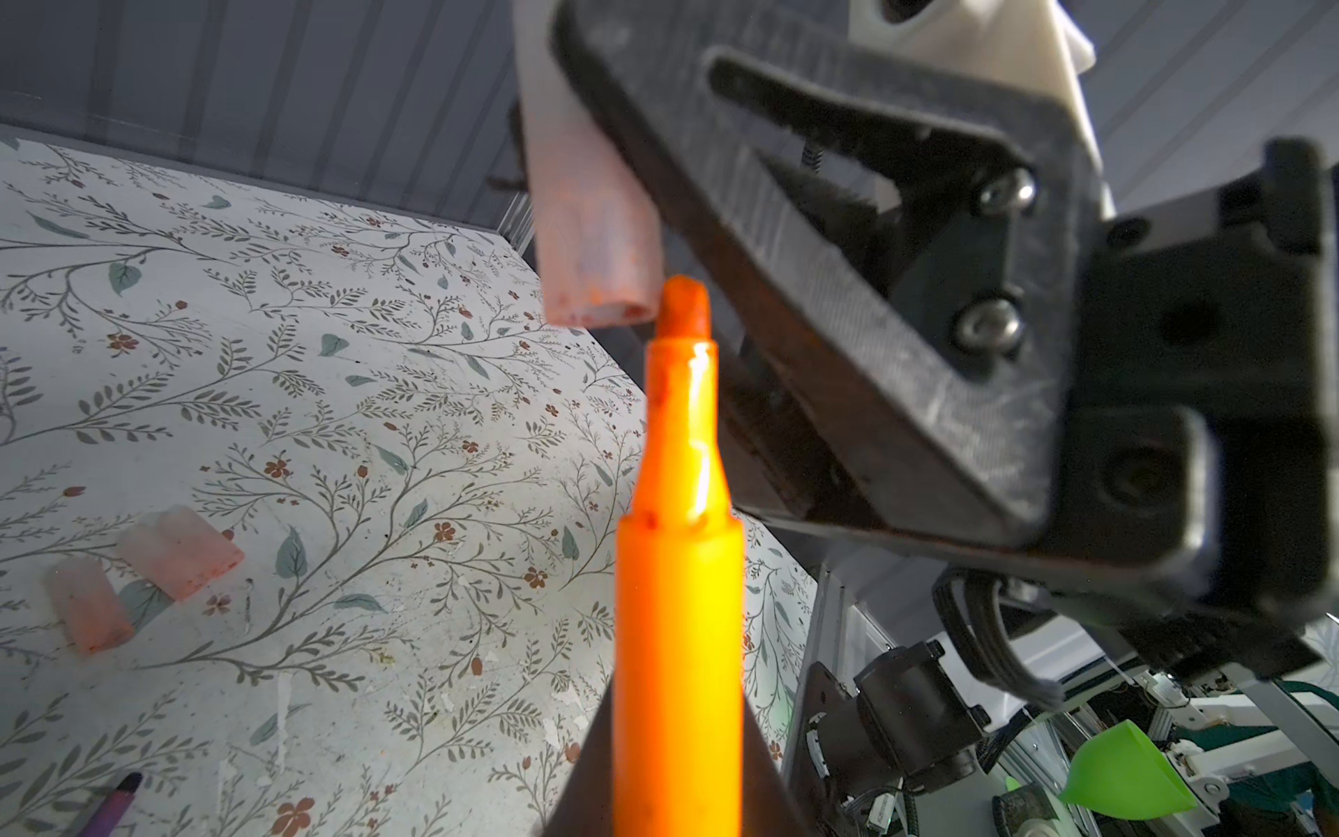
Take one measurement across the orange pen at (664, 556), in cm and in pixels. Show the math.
Physical span ≈ 1.5 cm
Opposite edges: (616, 556), (745, 556)
Span in the image = 745 − 616 = 129 px
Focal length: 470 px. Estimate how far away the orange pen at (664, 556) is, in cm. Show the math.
Depth = focal length × physical span / span in the image = 470 × 1.5 / 129 = 5.5 cm
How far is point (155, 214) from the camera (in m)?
0.36
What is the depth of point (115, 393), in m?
0.27
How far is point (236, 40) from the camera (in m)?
0.41
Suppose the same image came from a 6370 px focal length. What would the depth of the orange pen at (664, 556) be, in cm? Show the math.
Depth = focal length × physical span / span in the image = 6370 × 1.5 / 129 = 74.1 cm
